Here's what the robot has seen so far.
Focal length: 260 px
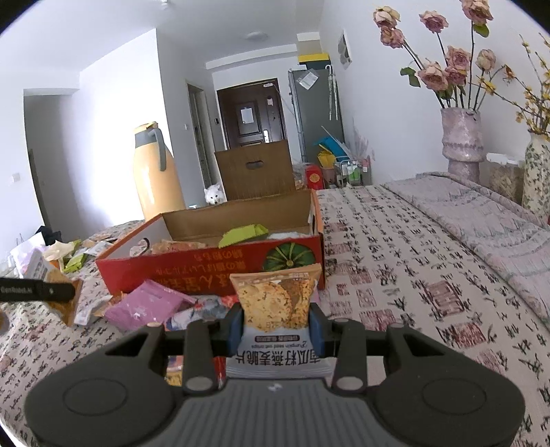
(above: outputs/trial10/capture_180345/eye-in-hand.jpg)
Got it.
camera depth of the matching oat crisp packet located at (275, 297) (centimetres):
12
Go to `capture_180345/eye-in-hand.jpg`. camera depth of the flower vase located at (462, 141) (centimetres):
49
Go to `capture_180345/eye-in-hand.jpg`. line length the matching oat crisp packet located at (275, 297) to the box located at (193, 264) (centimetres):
19
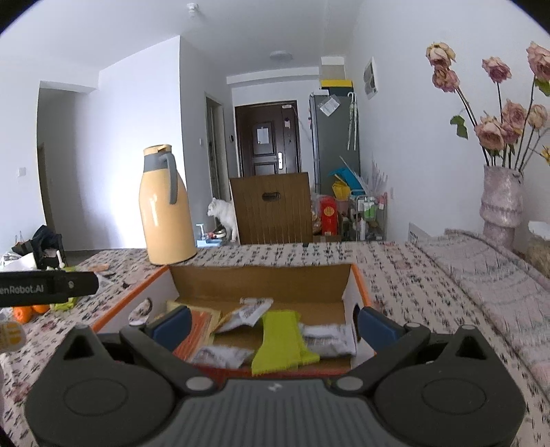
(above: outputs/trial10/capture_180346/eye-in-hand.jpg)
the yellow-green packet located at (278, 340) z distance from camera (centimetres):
22
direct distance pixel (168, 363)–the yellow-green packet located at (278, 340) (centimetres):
17
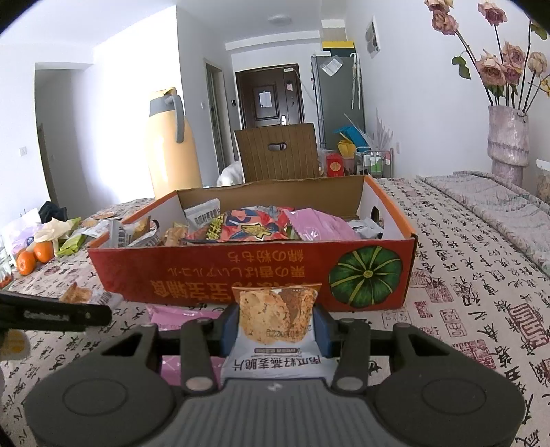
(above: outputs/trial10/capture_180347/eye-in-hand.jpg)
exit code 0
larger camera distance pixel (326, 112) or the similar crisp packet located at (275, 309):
pixel (326, 112)
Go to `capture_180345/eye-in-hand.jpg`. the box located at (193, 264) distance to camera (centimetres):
29
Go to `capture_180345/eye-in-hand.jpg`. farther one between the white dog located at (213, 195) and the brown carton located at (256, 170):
white dog
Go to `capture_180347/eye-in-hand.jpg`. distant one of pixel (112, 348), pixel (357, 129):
pixel (357, 129)
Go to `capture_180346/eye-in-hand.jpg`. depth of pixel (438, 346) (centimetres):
7
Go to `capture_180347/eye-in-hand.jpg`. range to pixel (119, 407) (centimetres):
4
